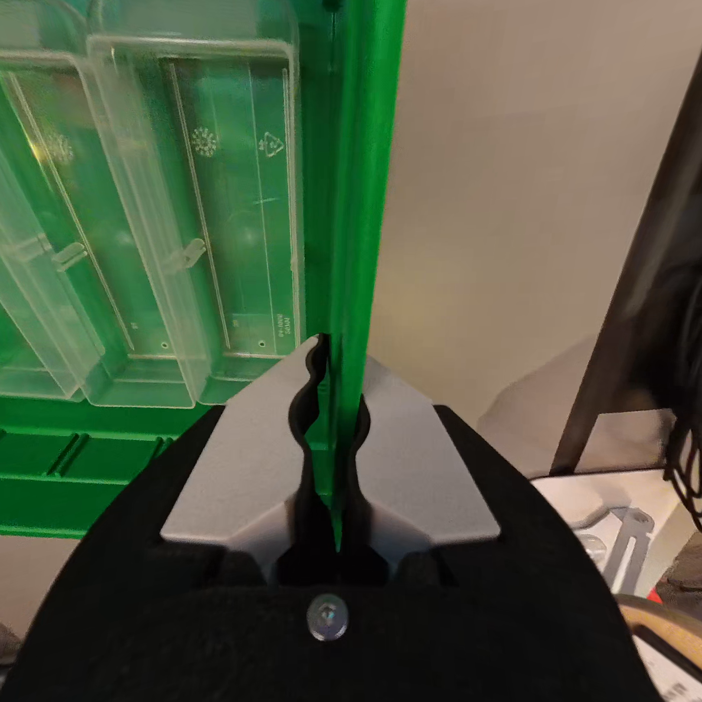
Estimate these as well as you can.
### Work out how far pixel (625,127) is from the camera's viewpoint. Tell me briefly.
Its depth is about 0.198 meters.

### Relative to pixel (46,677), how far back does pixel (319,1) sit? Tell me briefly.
About 0.083 meters further away.

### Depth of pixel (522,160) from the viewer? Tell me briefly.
That's 0.200 meters.

